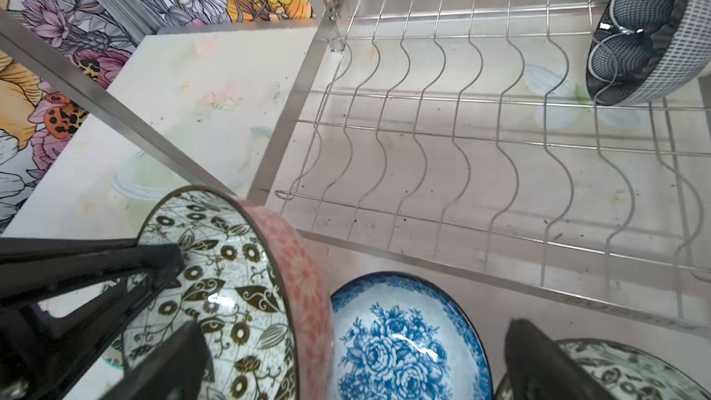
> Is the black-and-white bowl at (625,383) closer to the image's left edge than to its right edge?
No.
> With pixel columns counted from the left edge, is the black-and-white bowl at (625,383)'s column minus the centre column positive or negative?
Positive.
